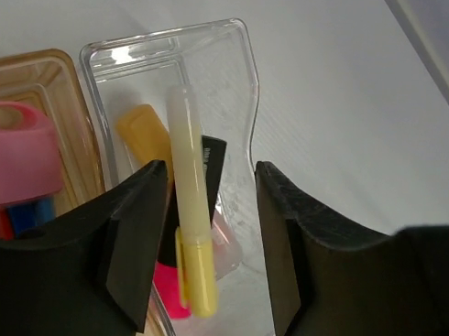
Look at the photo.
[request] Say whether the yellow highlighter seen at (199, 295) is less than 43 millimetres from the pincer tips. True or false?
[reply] False.
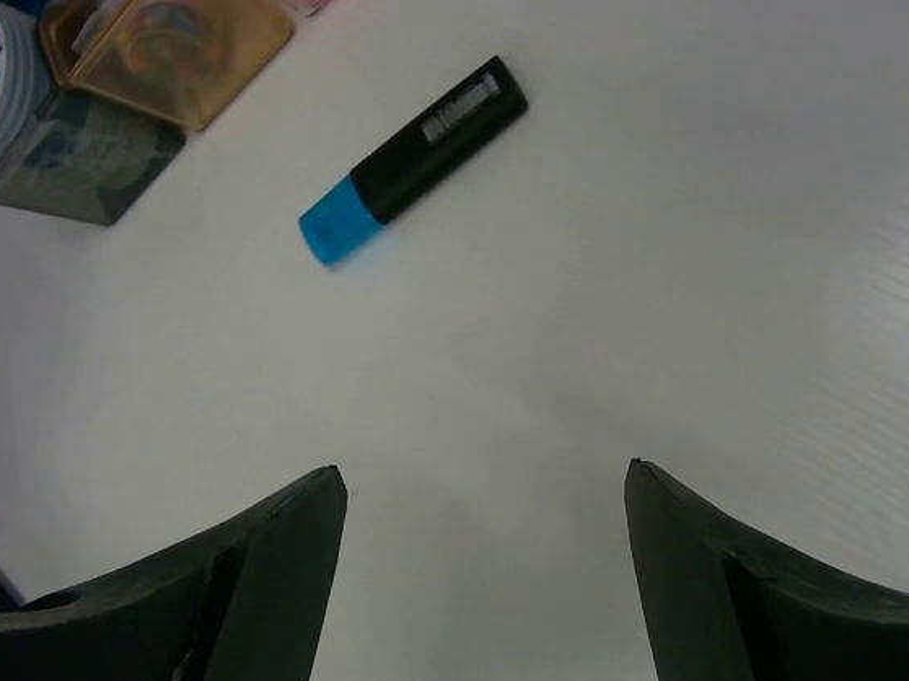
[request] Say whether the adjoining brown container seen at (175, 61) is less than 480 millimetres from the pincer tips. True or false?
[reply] True.
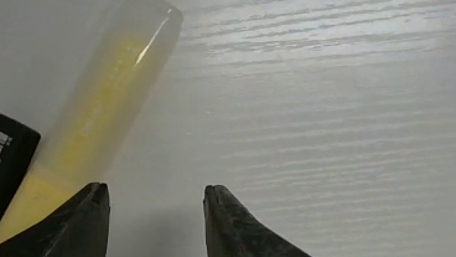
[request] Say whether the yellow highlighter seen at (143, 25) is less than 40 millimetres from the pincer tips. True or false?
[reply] False.
